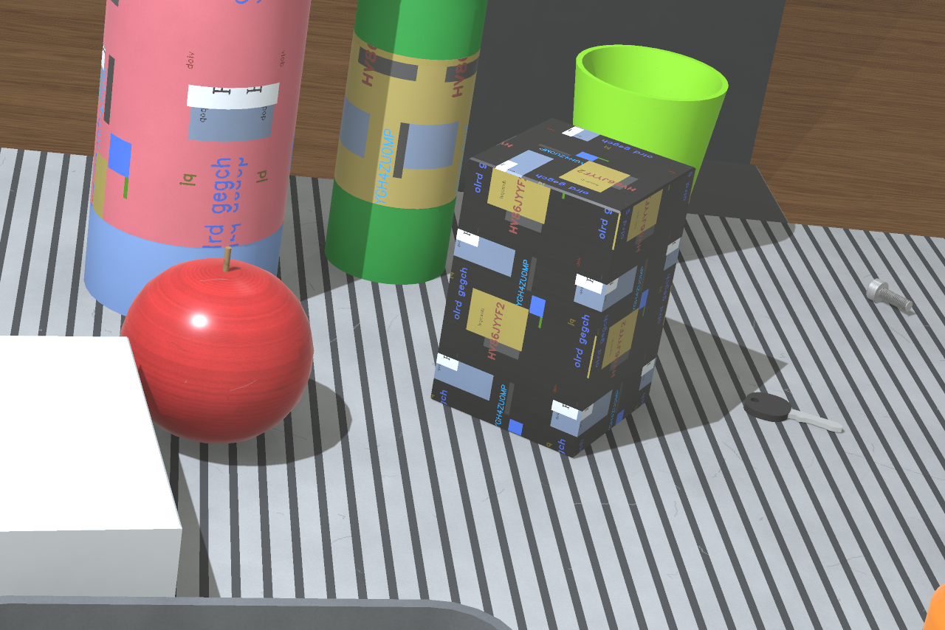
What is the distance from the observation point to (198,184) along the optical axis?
966mm

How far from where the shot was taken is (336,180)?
42.12 inches

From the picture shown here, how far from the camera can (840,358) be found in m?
1.071

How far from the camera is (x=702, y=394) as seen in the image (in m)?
1.015

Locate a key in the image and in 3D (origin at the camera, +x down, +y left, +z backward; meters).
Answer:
(782, 411), at (0.043, -0.140, -1.005)

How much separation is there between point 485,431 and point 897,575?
0.183 m

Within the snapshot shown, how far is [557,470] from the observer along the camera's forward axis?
932mm

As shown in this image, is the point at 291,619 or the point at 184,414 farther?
the point at 184,414

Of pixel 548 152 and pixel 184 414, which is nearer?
pixel 184 414

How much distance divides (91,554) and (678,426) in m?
0.325

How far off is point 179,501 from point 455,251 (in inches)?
6.44

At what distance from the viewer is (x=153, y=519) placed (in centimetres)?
74.9

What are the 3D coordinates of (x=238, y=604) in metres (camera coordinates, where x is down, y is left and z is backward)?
(0.094, 0.076, -0.722)

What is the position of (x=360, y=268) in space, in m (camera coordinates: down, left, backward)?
(-0.022, 0.054, -1.069)

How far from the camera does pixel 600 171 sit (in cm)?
92.9

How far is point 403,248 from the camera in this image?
3.487ft

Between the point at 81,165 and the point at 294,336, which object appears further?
the point at 81,165

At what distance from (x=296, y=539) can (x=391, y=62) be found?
0.266 m

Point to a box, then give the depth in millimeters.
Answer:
(560, 283), 918 millimeters
